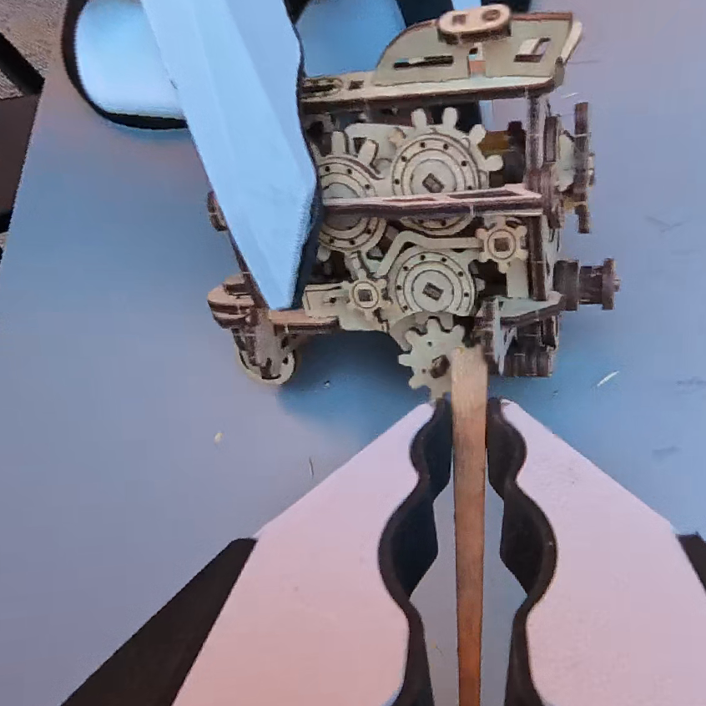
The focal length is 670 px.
please estimate depth for the spot at pixel (370, 608)
Report lengths in cm. No need to be exact.
Around 8 cm.

please estimate depth for the spot at pixel (631, 514)
Report lengths in cm. No need to be exact.
Around 9 cm.

please estimate depth for the spot at pixel (491, 221)
Report lengths in cm. No need to be exact.
Around 14 cm.

please estimate depth for the spot at pixel (26, 703)
Report lengths in cm. No need to be exact.
Around 21 cm.

please estimate depth for the spot at pixel (300, 682)
Report lengths in cm. No need to be exact.
Around 7 cm.

please estimate depth for the spot at pixel (443, 626)
Report lengths in cm. No need to be exact.
Around 17 cm.

Calculate the distance from the spot at pixel (631, 514) to the spot at pixel (26, 703). Report lengths in cm. No need to be exact.
Somewhere around 20 cm.

